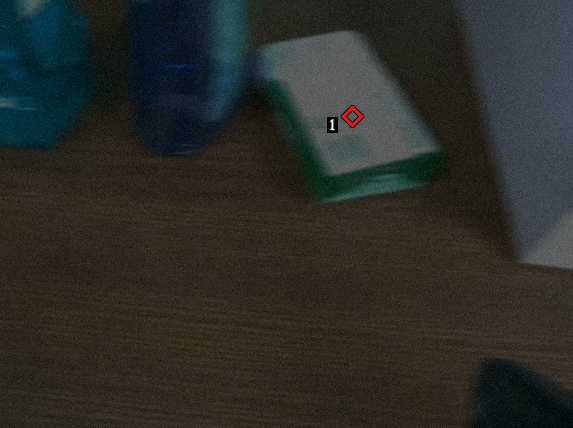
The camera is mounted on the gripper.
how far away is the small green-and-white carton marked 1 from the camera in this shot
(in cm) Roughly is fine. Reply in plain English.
The camera is 27 cm from the small green-and-white carton marked 1.
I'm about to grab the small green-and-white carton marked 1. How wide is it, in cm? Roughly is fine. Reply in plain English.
Best guess: 6 cm.
